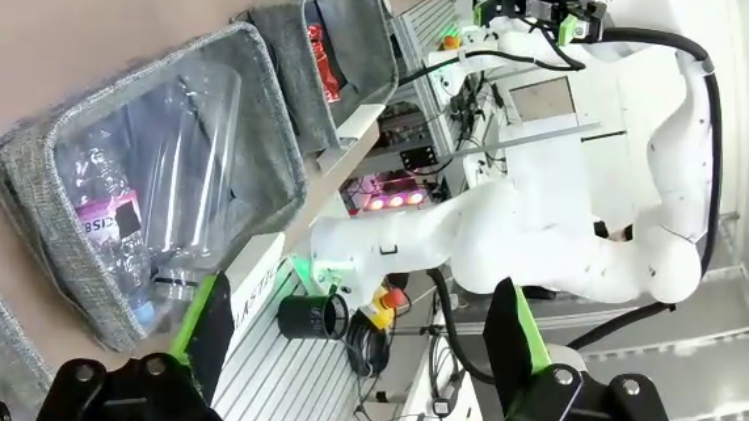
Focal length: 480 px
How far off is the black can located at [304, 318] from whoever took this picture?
82.0 cm.
